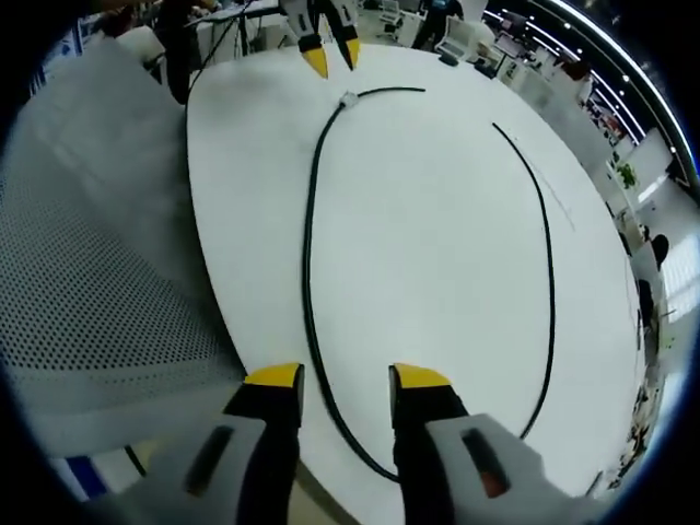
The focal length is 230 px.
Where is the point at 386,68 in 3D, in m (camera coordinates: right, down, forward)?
(0.081, -0.436, 0.368)

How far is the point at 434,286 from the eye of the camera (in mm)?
192

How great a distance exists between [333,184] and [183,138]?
24.6 centimetres

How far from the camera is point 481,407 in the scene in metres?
0.16

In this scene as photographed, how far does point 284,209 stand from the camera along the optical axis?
0.20 meters

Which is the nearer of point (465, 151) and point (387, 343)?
point (387, 343)

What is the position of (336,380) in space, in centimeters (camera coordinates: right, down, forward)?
(-1.0, 8.4, 15.4)

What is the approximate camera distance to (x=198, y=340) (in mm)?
141

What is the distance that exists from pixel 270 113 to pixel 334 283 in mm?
250

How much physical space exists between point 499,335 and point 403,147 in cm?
23.9

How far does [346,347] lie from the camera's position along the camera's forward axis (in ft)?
0.54

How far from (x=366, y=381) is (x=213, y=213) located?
19.7 centimetres

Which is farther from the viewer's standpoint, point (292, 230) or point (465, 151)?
point (465, 151)

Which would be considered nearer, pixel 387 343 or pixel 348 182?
pixel 387 343

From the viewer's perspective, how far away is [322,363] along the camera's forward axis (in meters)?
0.16

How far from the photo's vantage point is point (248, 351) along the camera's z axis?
151mm

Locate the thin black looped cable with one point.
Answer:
(310, 219)

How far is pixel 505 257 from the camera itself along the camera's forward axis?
218 millimetres
